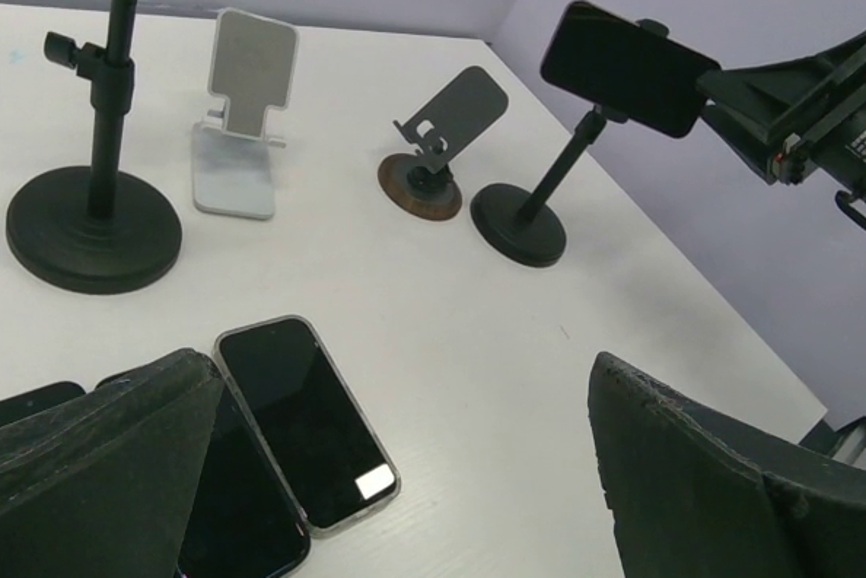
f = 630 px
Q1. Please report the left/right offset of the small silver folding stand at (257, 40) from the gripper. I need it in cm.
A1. 12.7 centimeters to the left, approximately.

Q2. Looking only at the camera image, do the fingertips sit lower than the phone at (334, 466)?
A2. No.

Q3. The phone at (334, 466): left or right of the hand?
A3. Confirmed: left.

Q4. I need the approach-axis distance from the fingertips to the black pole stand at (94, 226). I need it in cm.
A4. The black pole stand at (94, 226): 22.3 centimeters.

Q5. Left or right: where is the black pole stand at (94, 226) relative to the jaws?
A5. Hmm, left.

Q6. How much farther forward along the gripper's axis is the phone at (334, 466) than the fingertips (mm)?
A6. Something like 88 millimeters.

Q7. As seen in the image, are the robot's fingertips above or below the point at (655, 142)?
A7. The robot's fingertips appear below the point at (655, 142) in the image.

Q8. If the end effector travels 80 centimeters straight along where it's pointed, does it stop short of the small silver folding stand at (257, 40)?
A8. no

